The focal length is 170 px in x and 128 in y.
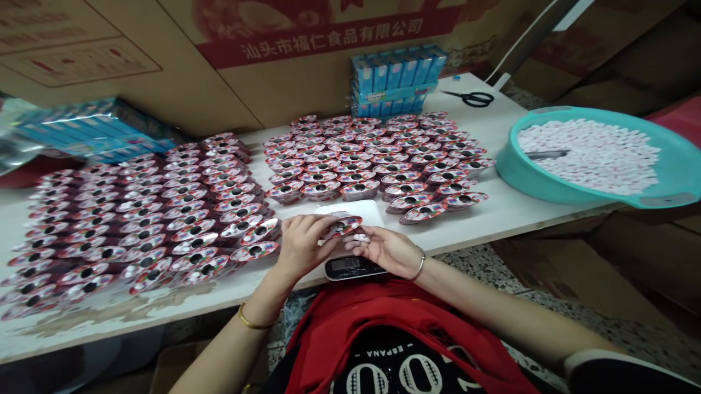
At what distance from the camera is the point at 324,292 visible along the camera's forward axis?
0.384 meters

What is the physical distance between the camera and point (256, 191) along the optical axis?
420 millimetres

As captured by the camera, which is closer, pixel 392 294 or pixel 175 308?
pixel 392 294

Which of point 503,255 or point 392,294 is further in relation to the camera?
point 503,255

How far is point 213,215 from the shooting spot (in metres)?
0.393

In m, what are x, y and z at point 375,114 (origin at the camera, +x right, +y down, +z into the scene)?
(0.080, -0.329, 0.514)

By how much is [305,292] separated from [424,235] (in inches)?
12.66

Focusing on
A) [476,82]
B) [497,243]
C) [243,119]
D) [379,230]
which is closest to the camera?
[379,230]

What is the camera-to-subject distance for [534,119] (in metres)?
0.400

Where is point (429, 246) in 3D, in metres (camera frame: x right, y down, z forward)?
(0.172, 0.139, 0.362)

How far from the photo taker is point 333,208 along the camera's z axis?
39.9 centimetres

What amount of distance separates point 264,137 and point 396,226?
0.560 meters

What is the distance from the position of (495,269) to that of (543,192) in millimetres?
850

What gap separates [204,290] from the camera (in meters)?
0.358

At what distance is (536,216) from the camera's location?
384mm

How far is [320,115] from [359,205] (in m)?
0.431

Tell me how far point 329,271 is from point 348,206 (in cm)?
17.6

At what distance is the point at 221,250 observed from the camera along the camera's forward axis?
345mm

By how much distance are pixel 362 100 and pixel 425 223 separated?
445 mm

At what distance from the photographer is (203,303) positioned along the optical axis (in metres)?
0.349

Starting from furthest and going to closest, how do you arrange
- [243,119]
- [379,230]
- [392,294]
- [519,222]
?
[243,119], [519,222], [392,294], [379,230]

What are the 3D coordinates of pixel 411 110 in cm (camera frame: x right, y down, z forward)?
(19.3, -35.4, 52.7)

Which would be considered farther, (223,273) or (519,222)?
(519,222)
